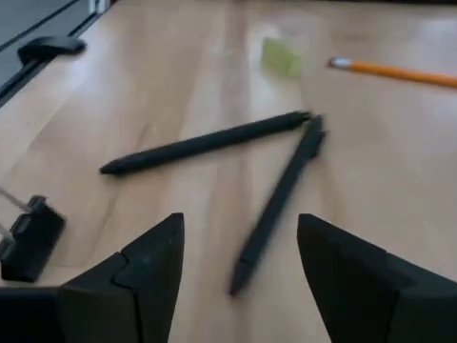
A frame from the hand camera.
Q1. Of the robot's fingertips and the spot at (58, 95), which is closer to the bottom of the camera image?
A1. the robot's fingertips

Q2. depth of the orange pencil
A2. 28.5 cm

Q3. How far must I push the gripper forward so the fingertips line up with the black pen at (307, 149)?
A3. 8.5 cm

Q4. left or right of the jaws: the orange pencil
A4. right

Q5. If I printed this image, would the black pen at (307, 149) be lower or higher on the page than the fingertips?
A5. higher

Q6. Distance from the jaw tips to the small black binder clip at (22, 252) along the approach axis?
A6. 0.9 cm

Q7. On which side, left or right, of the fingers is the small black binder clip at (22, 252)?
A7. left

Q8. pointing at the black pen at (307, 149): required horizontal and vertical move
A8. right by 4.8 cm, up by 0.4 cm

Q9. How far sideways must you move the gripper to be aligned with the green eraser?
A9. right by 5.1 cm

